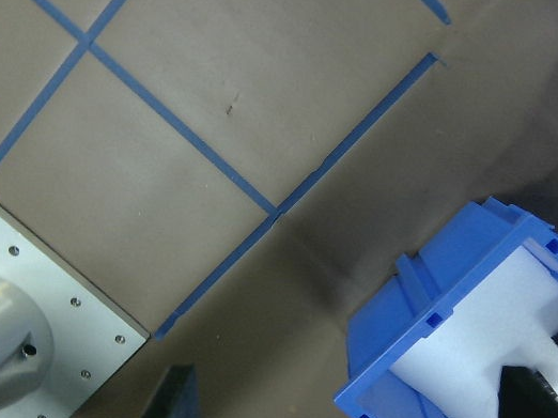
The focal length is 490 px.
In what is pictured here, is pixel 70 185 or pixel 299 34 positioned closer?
pixel 299 34

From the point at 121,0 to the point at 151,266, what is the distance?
25.4 cm

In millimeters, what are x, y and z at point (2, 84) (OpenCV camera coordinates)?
(-263, -118, 483)

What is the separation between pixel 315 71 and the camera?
0.45 m

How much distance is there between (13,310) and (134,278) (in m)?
0.11

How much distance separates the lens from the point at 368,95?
0.45 meters

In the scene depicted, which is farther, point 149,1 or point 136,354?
point 136,354

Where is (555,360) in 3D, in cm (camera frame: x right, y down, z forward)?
(26.9, 14.8, 47.0)

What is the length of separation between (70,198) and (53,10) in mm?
176

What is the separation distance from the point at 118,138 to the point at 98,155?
0.086 feet

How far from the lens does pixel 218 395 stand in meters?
0.54

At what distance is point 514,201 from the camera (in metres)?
0.46

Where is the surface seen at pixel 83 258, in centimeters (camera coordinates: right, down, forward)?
(-20.0, 5.1, 51.4)

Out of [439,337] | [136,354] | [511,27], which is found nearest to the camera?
[511,27]

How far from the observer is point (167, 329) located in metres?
0.52

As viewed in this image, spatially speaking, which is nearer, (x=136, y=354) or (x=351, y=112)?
(x=351, y=112)

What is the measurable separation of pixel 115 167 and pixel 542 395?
44.3 centimetres

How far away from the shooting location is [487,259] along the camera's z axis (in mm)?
341

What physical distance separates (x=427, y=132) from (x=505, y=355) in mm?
232

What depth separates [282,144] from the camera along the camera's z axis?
1.544 ft

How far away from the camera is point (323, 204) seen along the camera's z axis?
0.48 meters

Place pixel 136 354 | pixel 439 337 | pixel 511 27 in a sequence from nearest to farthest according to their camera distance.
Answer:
1. pixel 511 27
2. pixel 439 337
3. pixel 136 354

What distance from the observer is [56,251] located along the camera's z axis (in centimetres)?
51.7
